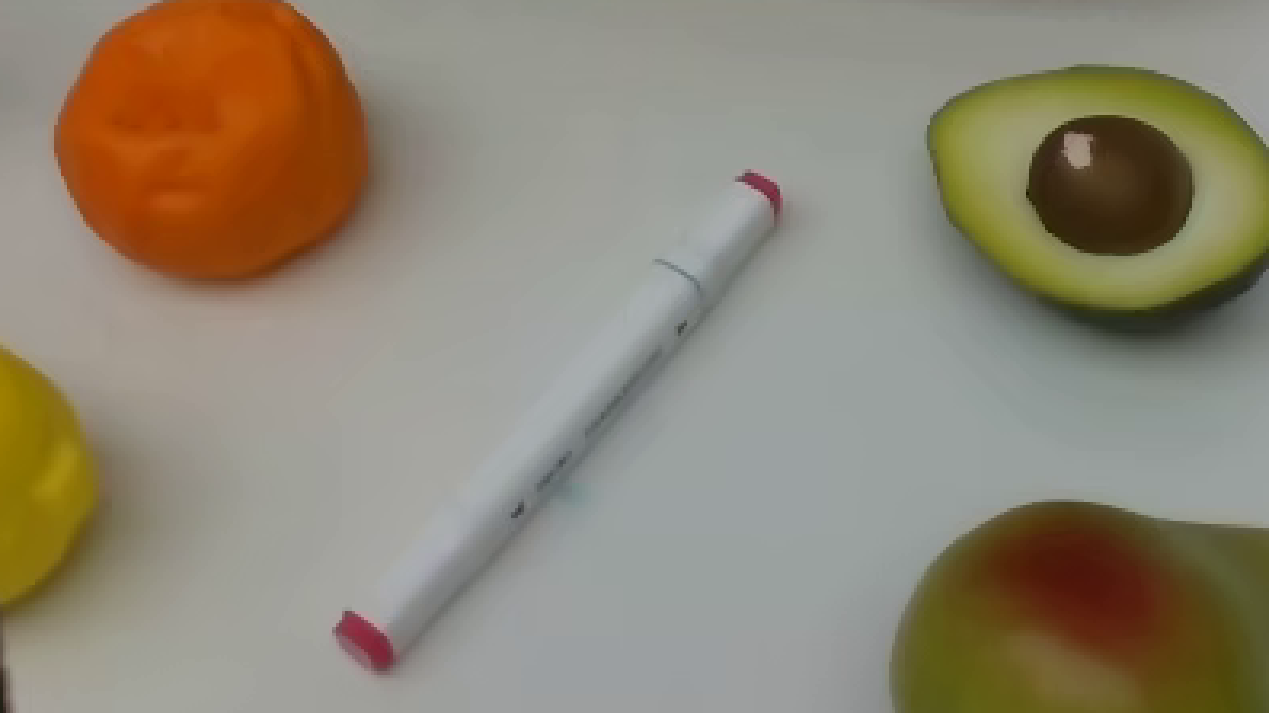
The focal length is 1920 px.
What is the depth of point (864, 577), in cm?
41.6
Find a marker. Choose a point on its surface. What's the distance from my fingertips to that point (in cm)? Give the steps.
Where the fingertips would meet: at (800, 683), depth: about 12.0 cm
Marker: at (560, 407), depth: about 43.6 cm
Forward = object depth - fingertip depth = 43.6 - 12.0 = 31.6 cm
Right of the fingertips: about -4.2 cm
Down from the fingertips: about 1.9 cm
Distance = sqrt(forward^2 + right^2 + down^2) = sqrt(31.6^2 + (-4.2)^2 + 1.9^2) = 31.9 cm
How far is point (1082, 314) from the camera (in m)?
0.46
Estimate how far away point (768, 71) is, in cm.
52.2
